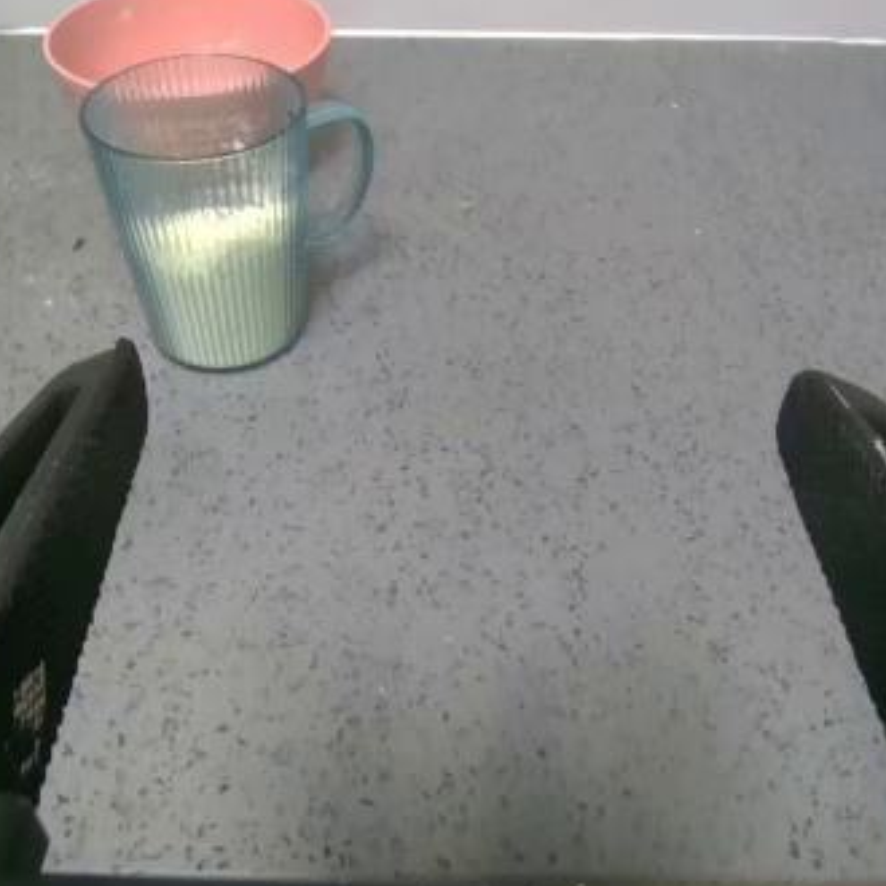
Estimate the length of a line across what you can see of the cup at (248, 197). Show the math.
Real span: about 12.4 cm
Edges: (201, 55), (295, 338)
Span in the image = sqrt((295 - 201)^2 + (338 - 55)^2) = 298 px
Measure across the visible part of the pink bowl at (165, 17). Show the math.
Real span: about 14.8 cm
Edges: (44, 42), (328, 39)
Span in the image = sqrt((328 - 44)^2 + (42 - 39)^2) = 284 px
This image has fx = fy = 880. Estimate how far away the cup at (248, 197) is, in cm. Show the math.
Depth = focal length * real span / span in the image = 880 * 12.4 / 298 = 36.6 cm
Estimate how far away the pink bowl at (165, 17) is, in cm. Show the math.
Depth = focal length * real span / span in the image = 880 * 14.8 / 284 = 45.9 cm
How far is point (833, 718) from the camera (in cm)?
27.9
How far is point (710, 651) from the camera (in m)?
0.295
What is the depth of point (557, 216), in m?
0.473
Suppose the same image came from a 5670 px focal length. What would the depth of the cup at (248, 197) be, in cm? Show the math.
Depth = focal length * real span / span in the image = 5670 * 12.4 / 298 = 235.9 cm
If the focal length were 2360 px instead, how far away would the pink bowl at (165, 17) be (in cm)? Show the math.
Depth = focal length * real span / span in the image = 2360 * 14.8 / 284 = 123.0 cm
